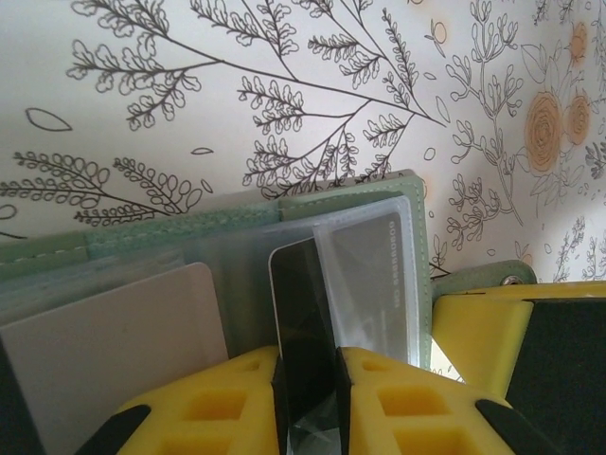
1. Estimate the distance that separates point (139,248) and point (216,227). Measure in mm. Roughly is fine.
Approx. 17 millimetres
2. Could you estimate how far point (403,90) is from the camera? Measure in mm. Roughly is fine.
Approx. 120 millimetres
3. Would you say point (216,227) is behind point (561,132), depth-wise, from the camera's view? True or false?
False
